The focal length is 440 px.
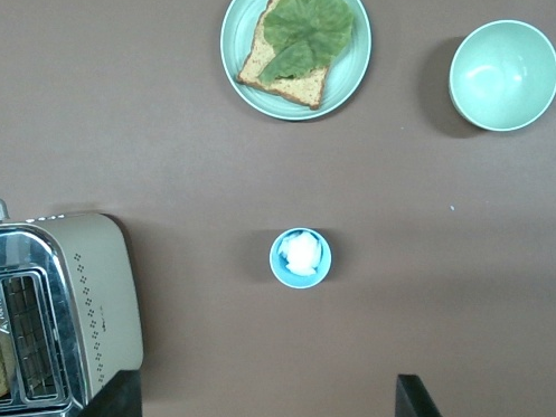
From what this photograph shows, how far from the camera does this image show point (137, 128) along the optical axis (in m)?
0.628

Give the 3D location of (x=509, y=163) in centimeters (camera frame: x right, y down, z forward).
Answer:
(32.3, -6.2, 59.2)

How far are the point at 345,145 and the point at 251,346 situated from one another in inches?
12.66

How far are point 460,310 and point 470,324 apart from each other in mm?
27

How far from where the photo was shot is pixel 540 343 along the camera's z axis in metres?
0.602

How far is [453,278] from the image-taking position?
1.991 feet

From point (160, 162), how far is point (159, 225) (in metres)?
0.090

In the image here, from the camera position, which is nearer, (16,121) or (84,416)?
(84,416)

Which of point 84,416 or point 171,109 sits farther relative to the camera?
point 171,109

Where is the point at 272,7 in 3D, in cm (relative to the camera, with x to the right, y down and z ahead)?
(-0.7, -26.2, 58.1)

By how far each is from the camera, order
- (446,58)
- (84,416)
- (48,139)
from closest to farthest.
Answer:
(84,416) → (446,58) → (48,139)

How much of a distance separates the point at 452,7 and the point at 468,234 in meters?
0.310

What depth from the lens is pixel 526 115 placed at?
21.67 inches

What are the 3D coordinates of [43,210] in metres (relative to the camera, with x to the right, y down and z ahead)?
(-0.342, 0.004, 0.644)

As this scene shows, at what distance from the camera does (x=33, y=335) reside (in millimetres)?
494

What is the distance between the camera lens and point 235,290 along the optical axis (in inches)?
24.88

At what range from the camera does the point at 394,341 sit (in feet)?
2.029

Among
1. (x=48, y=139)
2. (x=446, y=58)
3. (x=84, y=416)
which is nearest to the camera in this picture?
(x=84, y=416)

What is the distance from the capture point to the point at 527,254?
1.958 feet

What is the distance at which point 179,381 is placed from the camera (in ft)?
2.118

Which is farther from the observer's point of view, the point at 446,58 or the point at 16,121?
the point at 16,121

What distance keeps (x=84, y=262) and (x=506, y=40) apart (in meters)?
0.586

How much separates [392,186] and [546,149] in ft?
0.717
